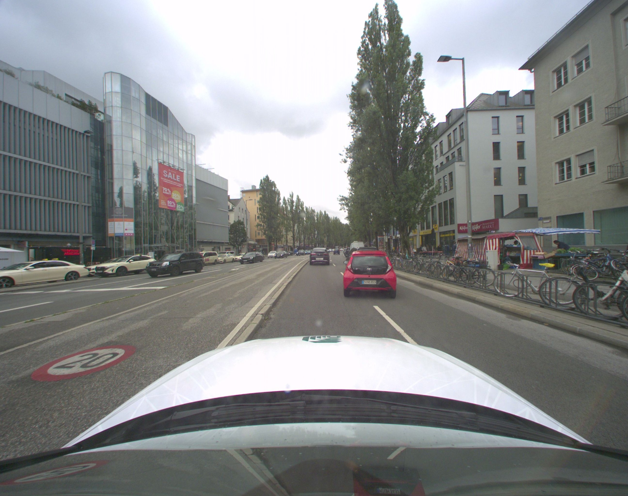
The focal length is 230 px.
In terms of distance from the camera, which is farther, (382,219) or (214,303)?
(382,219)

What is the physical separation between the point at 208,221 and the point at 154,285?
153ft

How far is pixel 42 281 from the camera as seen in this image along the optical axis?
13.9 meters

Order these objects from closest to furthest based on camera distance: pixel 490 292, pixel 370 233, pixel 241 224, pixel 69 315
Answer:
pixel 69 315 < pixel 490 292 < pixel 370 233 < pixel 241 224

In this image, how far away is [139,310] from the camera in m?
5.88

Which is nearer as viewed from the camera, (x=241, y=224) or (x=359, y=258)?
(x=359, y=258)

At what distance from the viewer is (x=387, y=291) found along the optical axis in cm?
722

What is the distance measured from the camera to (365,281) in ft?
22.5

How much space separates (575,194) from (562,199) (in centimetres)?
99

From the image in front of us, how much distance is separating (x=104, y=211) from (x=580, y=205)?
175 ft

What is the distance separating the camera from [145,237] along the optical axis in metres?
33.3

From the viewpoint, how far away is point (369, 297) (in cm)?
705

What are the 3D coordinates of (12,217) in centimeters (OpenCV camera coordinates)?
(-3215, -305, 2473)

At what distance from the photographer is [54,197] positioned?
28.4 metres

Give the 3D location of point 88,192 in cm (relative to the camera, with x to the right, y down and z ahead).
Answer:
(-3090, -716, 3151)

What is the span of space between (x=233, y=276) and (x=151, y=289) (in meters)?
3.76

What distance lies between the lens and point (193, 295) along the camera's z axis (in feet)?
25.3

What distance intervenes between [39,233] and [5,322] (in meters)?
31.8

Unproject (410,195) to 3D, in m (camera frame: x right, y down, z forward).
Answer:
(9.82, -5.42, 25.16)

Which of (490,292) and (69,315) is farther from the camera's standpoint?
(490,292)

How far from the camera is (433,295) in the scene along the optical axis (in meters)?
7.41

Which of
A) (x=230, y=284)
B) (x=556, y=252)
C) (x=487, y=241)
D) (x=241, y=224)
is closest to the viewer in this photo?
(x=230, y=284)

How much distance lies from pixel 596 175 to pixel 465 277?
17.9 m
